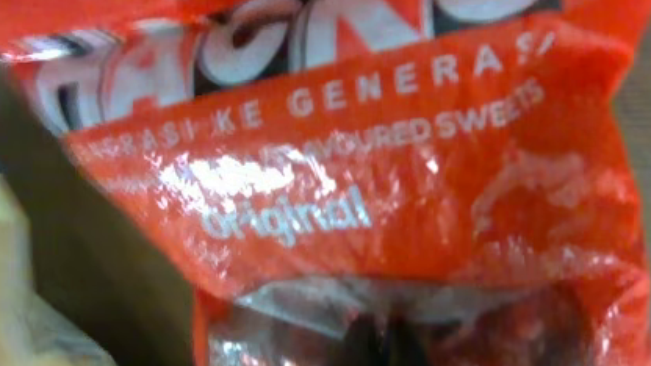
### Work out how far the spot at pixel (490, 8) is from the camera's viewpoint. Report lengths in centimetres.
approximately 8.4 centimetres

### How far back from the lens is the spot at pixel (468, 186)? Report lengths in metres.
approximately 0.088 metres

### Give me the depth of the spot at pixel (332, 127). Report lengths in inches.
approximately 3.6 inches

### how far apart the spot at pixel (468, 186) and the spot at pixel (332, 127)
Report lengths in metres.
approximately 0.027 metres

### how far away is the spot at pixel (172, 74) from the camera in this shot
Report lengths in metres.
approximately 0.106 metres

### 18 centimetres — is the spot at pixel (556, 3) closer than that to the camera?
yes

